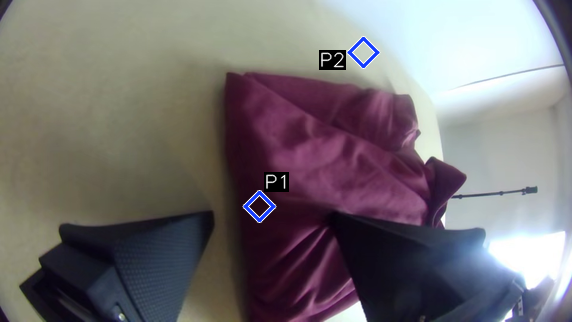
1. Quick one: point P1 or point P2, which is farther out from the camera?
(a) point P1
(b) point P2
(b) point P2
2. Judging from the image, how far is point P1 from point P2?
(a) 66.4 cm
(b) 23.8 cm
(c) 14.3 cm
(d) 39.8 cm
(b) 23.8 cm
